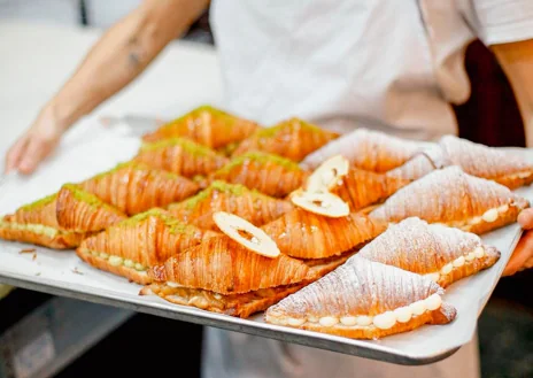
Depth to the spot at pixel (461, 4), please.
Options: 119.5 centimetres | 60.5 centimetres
119.5 centimetres
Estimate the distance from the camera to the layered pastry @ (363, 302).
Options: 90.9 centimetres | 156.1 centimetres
90.9 centimetres
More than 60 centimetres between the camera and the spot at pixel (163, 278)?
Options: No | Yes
Yes
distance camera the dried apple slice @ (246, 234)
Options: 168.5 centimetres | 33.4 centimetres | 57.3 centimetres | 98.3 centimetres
98.3 centimetres
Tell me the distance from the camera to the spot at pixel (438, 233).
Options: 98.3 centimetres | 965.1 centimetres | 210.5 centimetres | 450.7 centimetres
98.3 centimetres
